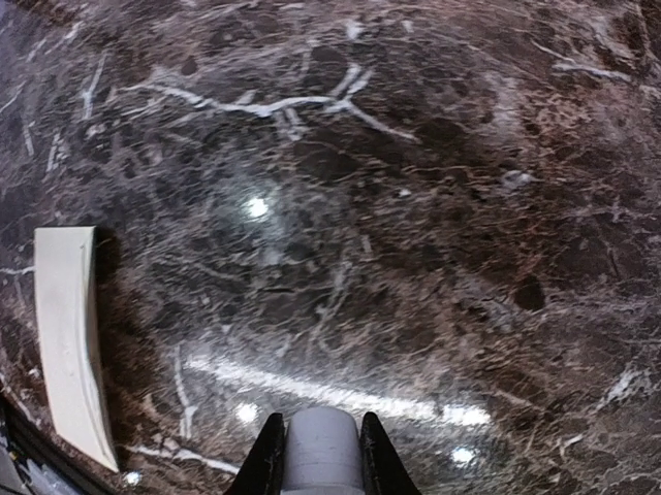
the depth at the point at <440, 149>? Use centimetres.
16 centimetres
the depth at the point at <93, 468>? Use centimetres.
25 centimetres
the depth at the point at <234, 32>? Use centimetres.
20 centimetres
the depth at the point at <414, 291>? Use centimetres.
17 centimetres
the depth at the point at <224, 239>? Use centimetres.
20 centimetres
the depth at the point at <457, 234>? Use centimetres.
16 centimetres
